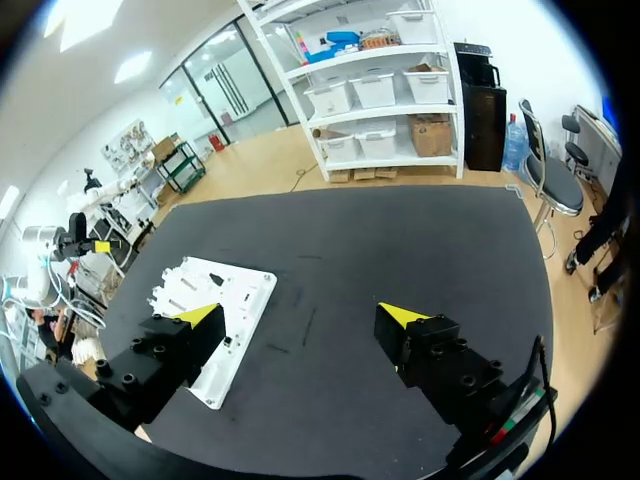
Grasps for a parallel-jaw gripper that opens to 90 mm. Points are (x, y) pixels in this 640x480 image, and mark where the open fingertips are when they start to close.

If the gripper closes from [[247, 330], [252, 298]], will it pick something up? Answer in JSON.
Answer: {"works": false, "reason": "finger_hits_object"}

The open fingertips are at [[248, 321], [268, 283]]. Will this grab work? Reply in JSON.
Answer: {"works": true}

